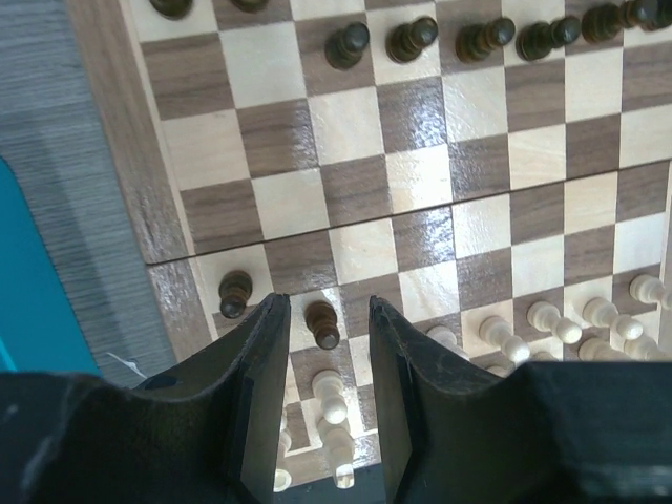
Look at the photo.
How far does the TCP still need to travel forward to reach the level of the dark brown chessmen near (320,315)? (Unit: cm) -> 2.1 cm or so.
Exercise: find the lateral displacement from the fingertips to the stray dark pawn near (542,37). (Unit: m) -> 0.091 m to the right.
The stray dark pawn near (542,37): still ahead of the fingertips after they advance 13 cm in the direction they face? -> nope
